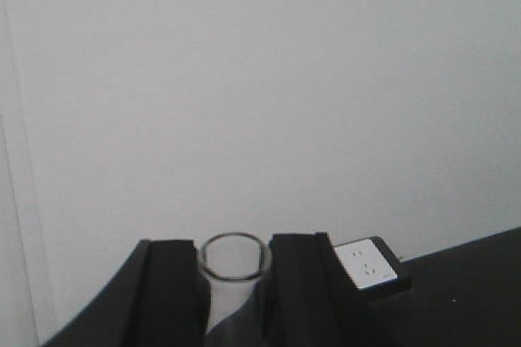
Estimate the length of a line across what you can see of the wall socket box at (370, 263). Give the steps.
Physical size ≈ 10.2 cm
Edge pixels: (356, 241), (390, 294)
Size in the image = √((390 − 356)² + (294 − 241)²) = 63 px
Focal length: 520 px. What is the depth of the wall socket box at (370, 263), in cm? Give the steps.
Distance from the camera = focal length × physical size ÷ size in the image = 520 × 10.2 ÷ 63 = 84.2 cm
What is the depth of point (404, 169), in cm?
95.2
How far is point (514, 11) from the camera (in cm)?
100.7
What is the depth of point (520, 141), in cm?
107.4
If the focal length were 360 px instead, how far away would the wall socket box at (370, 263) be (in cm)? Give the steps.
Distance from the camera = focal length × physical size ÷ size in the image = 360 × 10.2 ÷ 63 = 58.3 cm
